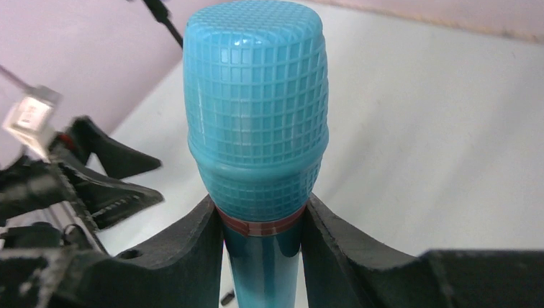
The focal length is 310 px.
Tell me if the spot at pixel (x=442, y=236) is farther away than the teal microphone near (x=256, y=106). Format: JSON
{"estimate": true}
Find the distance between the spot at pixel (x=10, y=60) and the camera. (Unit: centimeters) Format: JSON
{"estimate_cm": 60.2}
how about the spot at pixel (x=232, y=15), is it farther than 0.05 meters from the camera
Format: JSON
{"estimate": true}
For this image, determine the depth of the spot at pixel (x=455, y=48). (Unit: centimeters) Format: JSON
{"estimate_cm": 53.9}
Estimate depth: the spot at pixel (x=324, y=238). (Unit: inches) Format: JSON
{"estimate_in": 3.4}
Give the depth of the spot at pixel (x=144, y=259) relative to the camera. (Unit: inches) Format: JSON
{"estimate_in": 2.6}
